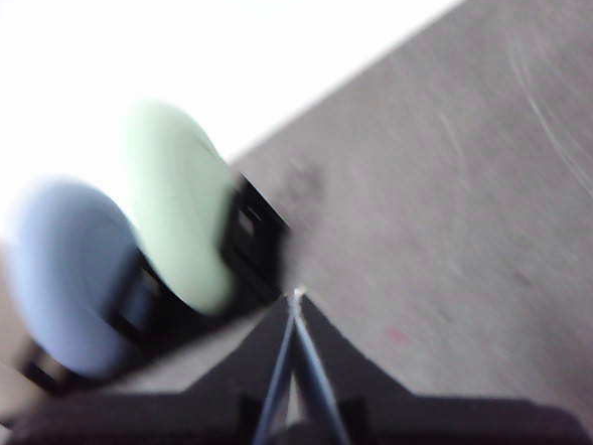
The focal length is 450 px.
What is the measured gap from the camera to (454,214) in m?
0.355

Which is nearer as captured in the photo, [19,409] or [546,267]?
[546,267]

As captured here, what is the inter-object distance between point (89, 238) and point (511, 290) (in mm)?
385

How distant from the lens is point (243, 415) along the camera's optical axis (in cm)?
6.0

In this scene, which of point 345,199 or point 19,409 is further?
point 19,409

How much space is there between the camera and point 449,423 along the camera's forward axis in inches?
2.13

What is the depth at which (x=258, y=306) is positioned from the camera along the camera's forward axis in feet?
1.385

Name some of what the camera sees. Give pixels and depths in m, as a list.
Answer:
- blue plate (72, 276): 0.430 m
- green plate (182, 205): 0.362 m

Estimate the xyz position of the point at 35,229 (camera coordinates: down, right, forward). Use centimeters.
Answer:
(0.6, -23.5, 41.1)

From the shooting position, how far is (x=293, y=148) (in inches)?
25.42

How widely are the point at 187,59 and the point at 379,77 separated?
0.935ft

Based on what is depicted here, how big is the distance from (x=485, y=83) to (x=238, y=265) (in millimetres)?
308

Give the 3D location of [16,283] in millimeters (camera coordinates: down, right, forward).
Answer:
(53, -245, 400)

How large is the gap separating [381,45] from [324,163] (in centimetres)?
24.5

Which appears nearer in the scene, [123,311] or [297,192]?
[123,311]

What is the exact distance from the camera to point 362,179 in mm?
475

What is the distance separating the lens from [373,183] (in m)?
0.459

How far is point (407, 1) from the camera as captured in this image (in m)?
0.644
